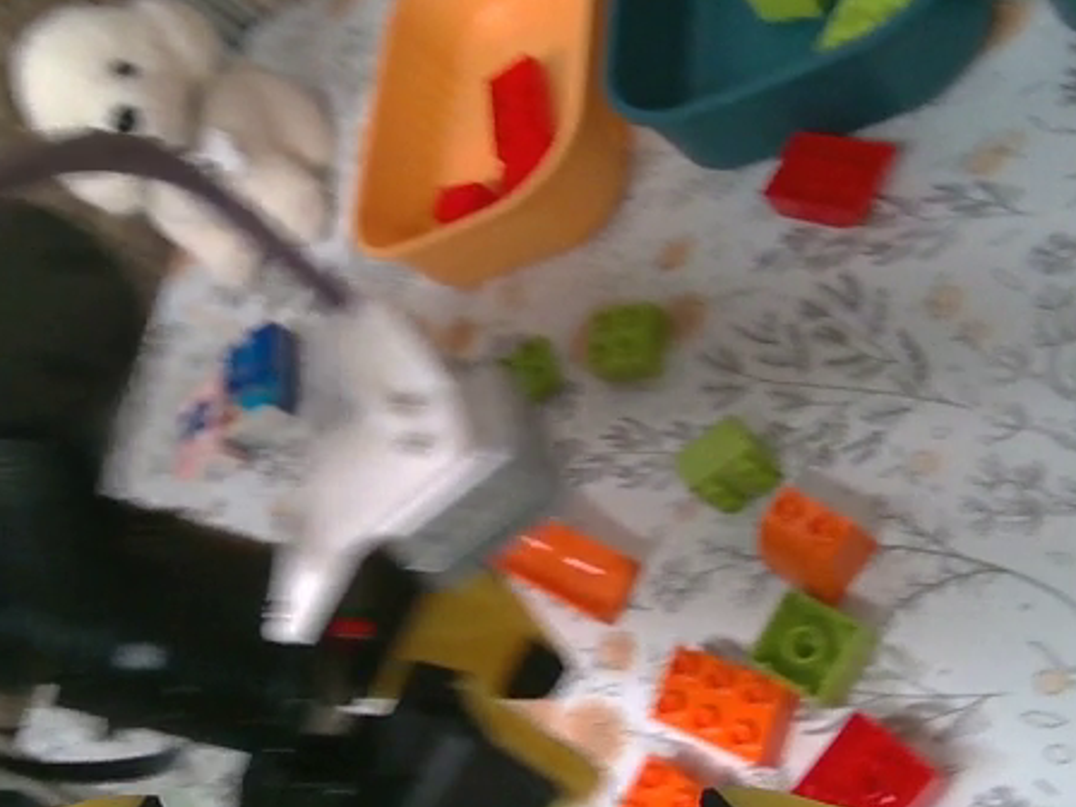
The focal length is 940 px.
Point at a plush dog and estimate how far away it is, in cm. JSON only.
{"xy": [140, 68], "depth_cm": 61.6}
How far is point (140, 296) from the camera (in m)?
0.179
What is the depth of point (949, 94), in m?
0.393
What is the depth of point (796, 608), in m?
0.347
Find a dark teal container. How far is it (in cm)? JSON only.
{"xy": [769, 92], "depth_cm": 38.5}
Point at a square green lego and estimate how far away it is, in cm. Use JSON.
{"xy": [817, 647], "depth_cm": 33.9}
